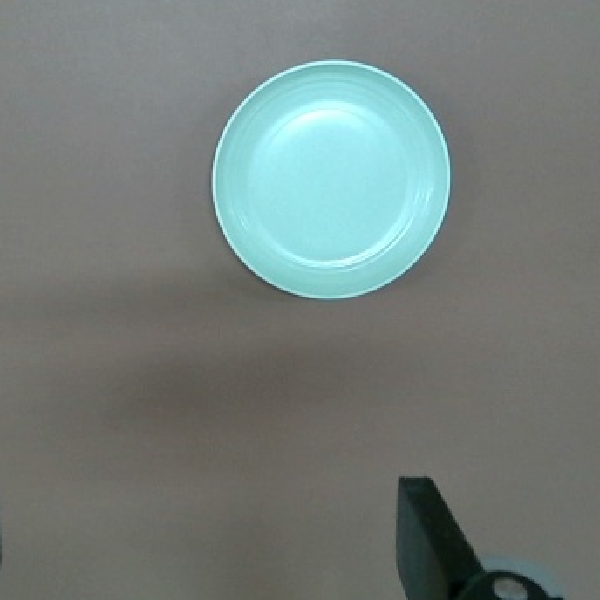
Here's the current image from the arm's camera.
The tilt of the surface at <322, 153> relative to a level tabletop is 1 degree.
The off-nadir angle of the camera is 16 degrees.
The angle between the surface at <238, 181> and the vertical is 66 degrees.
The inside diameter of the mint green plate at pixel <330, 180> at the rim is 18.4 cm.
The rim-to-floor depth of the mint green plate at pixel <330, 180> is 1.8 cm.
